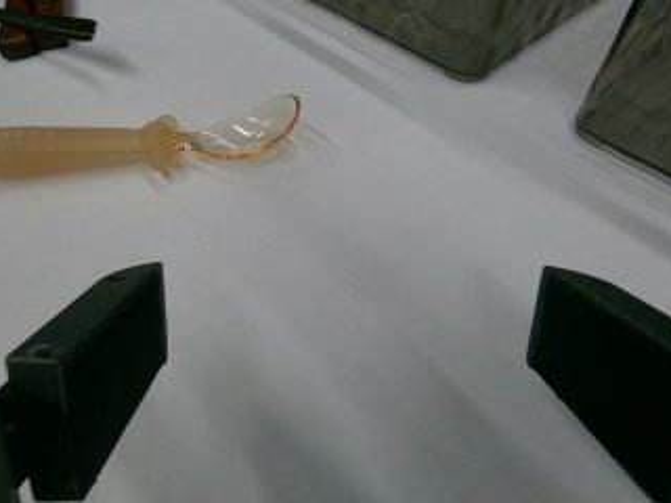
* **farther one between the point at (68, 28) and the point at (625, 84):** The point at (68, 28).
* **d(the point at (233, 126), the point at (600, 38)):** 17.2 centimetres.
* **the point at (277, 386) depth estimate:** 12.4 centimetres.
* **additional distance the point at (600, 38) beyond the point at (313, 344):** 8.6 centimetres.
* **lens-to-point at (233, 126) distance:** 18.5 centimetres.
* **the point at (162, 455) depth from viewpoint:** 11.3 centimetres.
